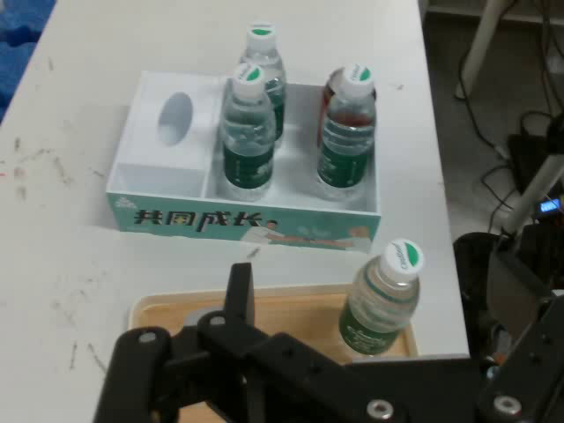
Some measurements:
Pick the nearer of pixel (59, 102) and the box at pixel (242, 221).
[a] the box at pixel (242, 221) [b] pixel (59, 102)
a
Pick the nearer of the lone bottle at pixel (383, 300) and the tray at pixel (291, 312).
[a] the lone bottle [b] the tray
a
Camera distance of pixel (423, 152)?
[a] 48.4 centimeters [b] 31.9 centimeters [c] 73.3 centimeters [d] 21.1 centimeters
c
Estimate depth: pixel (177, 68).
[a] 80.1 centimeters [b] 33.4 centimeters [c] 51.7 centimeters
a
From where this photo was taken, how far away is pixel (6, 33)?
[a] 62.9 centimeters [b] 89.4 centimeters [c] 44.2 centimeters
b
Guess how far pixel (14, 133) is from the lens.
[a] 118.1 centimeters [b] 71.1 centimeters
b
